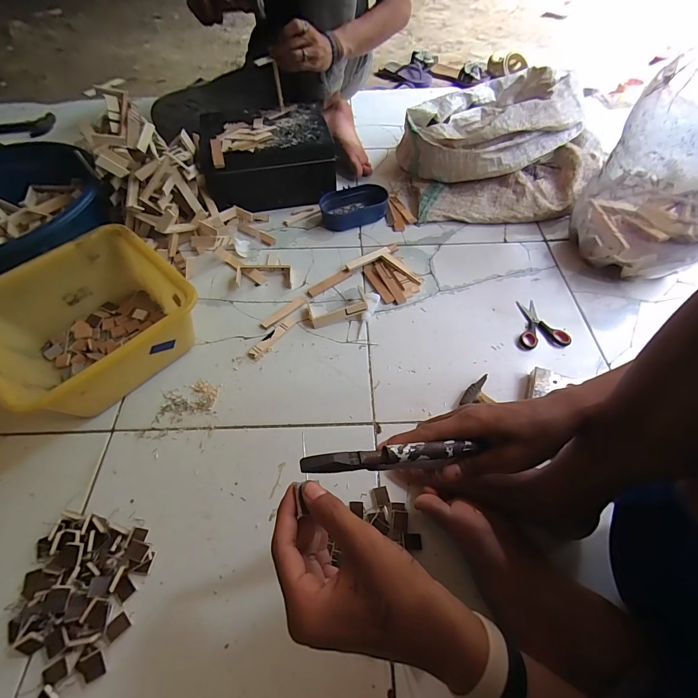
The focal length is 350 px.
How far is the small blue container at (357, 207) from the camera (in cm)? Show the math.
Edges: (320, 215), (388, 199)
Actual size parallel to the image plane ≈ 15.6 cm
Apparent size = √((388 − 320)² + (215 − 199)²) = 70 px
Depth = focal length × actual size / apparent size = 350 × 15.6 / 70 = 78.0 cm
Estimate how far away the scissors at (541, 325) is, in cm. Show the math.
Edges: (518, 339), (571, 339)
Actual size parallel to the image plane ≈ 9.6 cm
Apparent size = 571 − 518 = 53 px
Depth = focal length × actual size / apparent size = 350 × 9.6 / 53 = 63.4 cm
